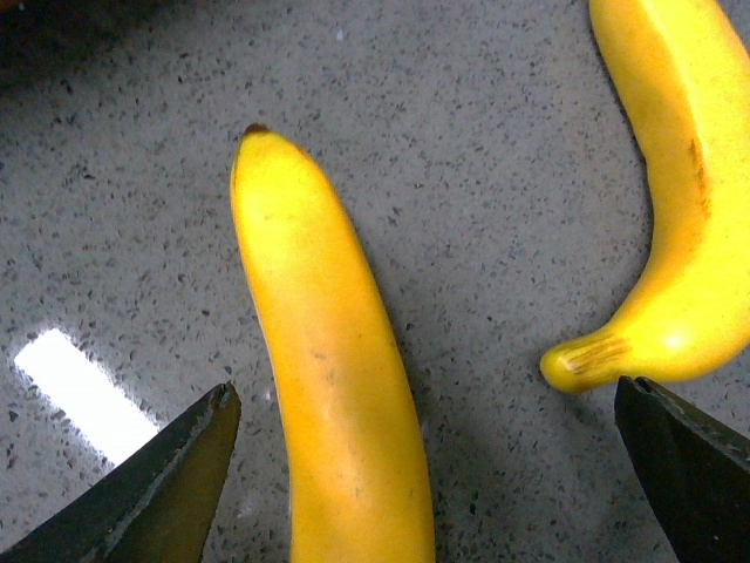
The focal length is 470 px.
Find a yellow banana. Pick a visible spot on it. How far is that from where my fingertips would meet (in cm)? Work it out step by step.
Where the fingertips would meet: pixel (412, 391), depth ≈ 10.0 cm
Yellow banana: pixel (355, 450), depth ≈ 11.0 cm
Forward = object depth - fingertip depth = 11.0 - 10.0 = 1.0 cm
Right of the fingertips ≈ -1.3 cm
Down from the fingertips ≈ 1.6 cm
Distance = √(forward² + right² + down²) = √(1.0² + (-1.3)² + 1.6²) = 2.3 cm
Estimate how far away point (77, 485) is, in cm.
12.7
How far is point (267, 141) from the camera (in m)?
0.14
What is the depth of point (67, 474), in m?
0.13
